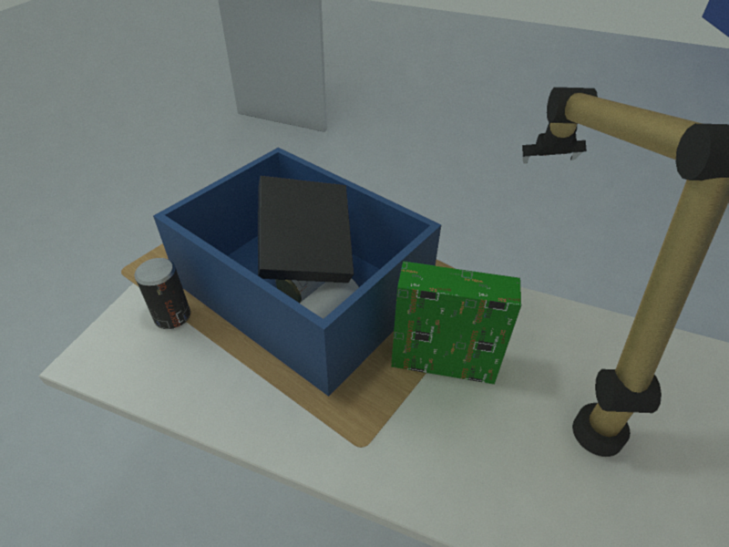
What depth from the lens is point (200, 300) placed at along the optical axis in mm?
951

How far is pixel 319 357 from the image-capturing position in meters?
0.75

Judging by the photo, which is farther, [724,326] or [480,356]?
[724,326]

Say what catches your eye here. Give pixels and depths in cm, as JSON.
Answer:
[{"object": "can", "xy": [163, 293], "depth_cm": 84.1}, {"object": "box", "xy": [454, 321], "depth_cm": 74.3}]

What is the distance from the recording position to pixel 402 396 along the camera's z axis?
81.3 centimetres

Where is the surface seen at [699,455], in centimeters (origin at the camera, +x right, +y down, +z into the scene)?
(50.0, 27.2, 74.9)

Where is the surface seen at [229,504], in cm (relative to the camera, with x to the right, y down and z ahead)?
(-39.8, 68.0, 147.5)

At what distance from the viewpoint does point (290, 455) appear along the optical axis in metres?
0.74

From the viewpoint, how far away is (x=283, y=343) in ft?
2.65

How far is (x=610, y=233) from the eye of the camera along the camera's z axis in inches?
94.19

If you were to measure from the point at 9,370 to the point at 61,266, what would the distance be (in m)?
0.54

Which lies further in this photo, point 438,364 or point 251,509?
point 251,509

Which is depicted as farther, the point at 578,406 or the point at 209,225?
the point at 209,225

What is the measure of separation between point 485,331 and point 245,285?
0.37 metres

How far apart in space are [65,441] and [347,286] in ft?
4.28

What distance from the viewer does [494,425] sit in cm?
78.0

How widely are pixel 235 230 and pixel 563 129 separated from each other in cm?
64.9

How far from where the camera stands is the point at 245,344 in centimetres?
88.5
